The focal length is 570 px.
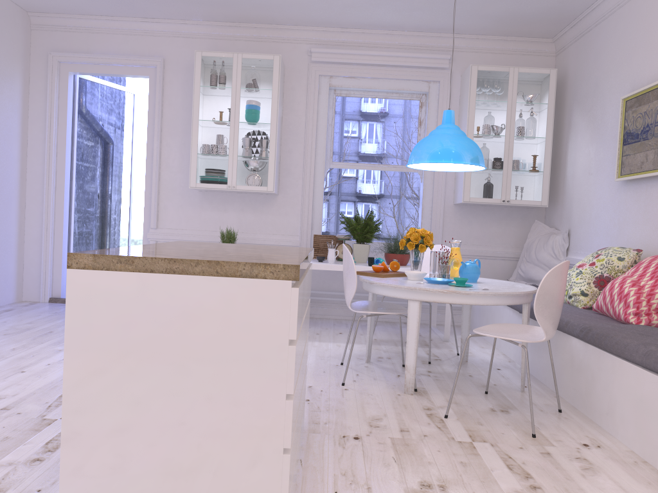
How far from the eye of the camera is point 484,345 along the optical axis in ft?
15.9

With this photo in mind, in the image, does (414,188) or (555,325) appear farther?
(414,188)

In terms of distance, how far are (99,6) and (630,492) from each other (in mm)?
5696

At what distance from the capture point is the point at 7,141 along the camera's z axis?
549 centimetres

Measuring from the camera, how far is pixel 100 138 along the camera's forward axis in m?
6.41

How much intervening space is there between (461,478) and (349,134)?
430cm

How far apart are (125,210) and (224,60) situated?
2.42m

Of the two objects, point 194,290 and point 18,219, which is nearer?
point 194,290

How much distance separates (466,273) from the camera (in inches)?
146

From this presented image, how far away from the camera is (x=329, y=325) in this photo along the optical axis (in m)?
5.44

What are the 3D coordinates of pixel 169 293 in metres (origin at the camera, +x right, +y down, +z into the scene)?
(-0.45, 0.13, 1.60)

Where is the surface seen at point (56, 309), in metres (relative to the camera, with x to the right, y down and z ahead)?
(-2.64, 0.61, 5.53)

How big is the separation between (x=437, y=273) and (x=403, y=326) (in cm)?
177

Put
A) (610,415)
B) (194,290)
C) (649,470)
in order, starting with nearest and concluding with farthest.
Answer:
1. (194,290)
2. (649,470)
3. (610,415)

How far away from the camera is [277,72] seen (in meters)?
5.40

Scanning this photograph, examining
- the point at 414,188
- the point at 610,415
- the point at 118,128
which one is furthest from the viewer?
the point at 414,188

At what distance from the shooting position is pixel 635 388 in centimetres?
261

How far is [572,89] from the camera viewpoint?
533 centimetres

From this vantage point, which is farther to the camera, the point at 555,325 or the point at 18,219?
the point at 18,219

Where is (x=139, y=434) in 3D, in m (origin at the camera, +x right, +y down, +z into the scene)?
(-0.54, 0.53, 1.62)

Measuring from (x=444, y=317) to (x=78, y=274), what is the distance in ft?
15.5

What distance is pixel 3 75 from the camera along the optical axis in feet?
17.6

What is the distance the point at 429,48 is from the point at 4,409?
4.87 metres
